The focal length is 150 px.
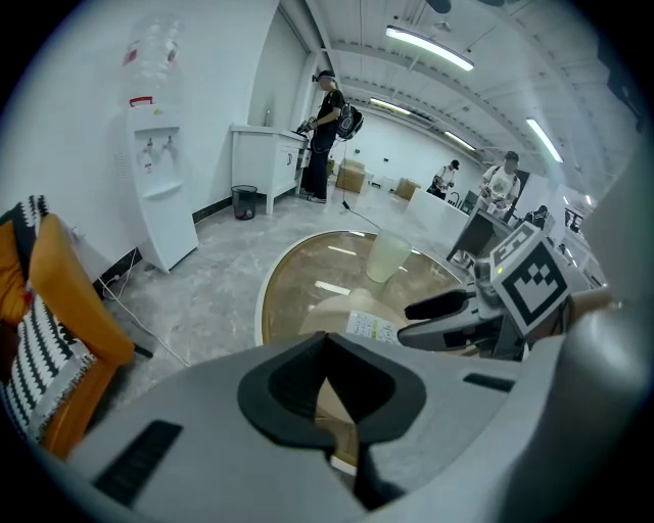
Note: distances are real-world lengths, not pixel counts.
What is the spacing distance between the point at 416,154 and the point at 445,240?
4328mm

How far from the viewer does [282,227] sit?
53.01 inches

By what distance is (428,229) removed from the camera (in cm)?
252.6

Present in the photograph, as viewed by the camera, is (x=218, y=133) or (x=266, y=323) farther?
(x=218, y=133)

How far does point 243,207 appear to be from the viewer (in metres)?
1.26

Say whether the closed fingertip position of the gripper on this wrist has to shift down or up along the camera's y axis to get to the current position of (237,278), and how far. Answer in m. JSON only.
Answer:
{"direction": "down", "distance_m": 0.056}

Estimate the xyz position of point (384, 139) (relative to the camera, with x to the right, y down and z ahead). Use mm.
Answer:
(2152, -4326, 4587)

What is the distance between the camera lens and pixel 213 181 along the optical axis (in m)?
1.11

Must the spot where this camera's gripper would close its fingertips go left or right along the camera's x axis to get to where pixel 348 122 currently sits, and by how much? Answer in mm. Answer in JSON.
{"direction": "right", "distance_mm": 286}

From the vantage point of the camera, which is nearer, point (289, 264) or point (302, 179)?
point (289, 264)

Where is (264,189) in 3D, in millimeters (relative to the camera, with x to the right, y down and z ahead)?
(-577, -658, 1342)

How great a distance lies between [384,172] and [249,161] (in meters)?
5.57

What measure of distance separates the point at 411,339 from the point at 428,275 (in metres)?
0.45

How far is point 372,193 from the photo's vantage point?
393.9 centimetres

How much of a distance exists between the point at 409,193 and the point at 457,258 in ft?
13.47

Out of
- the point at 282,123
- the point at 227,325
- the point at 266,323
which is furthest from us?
the point at 282,123

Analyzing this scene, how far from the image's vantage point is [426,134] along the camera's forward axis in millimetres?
4002

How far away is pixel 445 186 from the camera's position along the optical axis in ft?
10.37

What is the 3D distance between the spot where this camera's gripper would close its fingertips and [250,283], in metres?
0.80

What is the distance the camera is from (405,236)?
193.2cm

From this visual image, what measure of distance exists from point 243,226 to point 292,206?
0.73 m

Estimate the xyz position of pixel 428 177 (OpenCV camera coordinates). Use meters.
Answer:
(3.962, -3.132, 4.890)

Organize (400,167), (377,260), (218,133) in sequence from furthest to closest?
1. (400,167)
2. (218,133)
3. (377,260)

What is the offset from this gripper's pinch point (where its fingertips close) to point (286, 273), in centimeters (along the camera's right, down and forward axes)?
(-8.9, -2.3, 20.8)

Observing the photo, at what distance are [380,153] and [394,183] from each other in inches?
49.09

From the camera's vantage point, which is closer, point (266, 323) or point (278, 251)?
point (266, 323)

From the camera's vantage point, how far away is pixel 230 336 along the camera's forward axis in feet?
1.80
